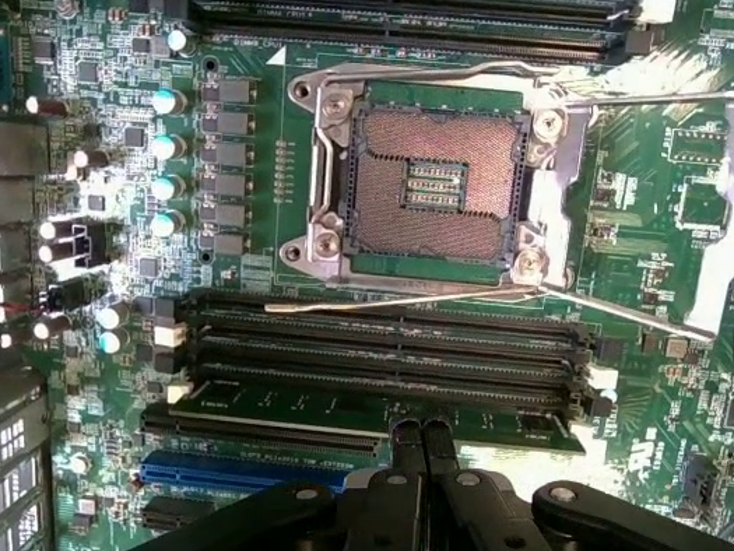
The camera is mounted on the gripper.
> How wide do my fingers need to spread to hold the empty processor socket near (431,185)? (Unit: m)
0.055 metres
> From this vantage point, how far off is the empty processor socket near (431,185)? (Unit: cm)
18.7 centimetres
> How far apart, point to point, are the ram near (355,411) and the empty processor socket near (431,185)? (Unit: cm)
8.1 centimetres
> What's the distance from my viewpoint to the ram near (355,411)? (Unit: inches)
7.4 inches
